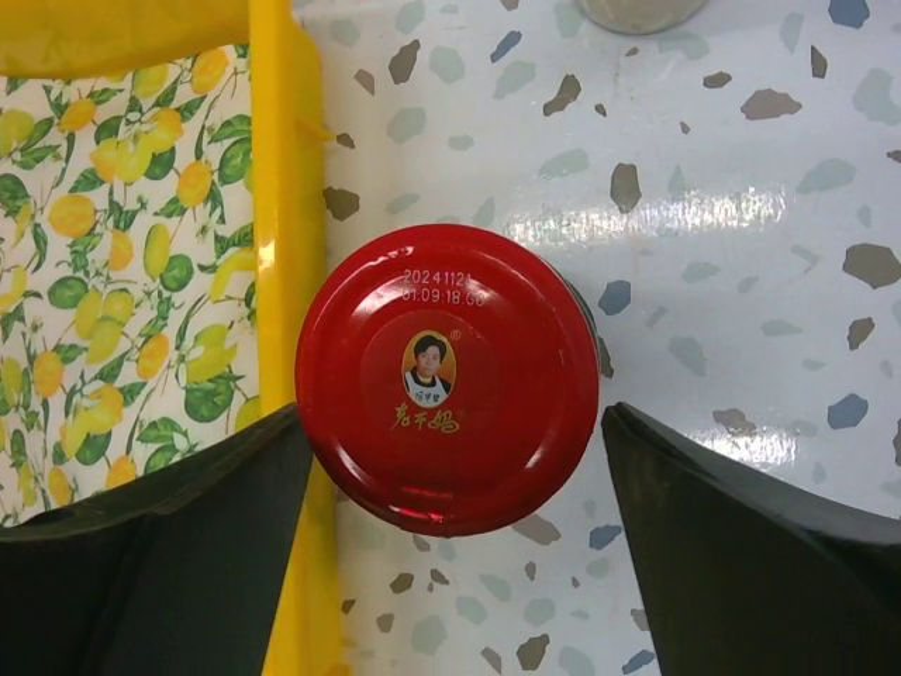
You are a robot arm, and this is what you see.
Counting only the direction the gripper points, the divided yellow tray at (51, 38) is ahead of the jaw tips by 0.19 m.
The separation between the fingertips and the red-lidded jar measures 0.04 m.
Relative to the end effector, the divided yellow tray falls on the left.
